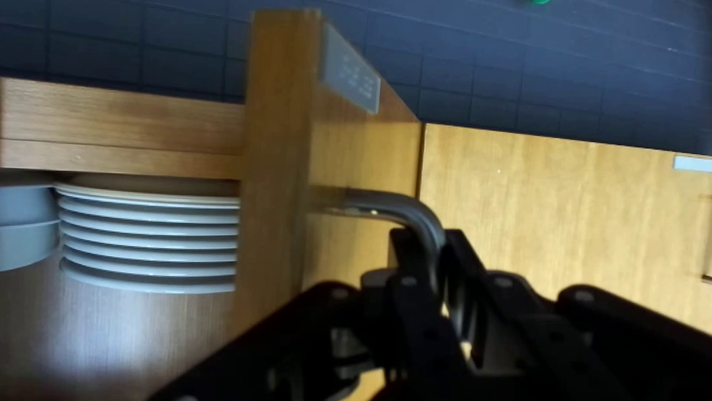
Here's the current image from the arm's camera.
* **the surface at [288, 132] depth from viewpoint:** 13.8 cm
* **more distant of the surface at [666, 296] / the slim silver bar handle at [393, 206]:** the surface at [666, 296]
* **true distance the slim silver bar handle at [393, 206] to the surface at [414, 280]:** 4.9 cm
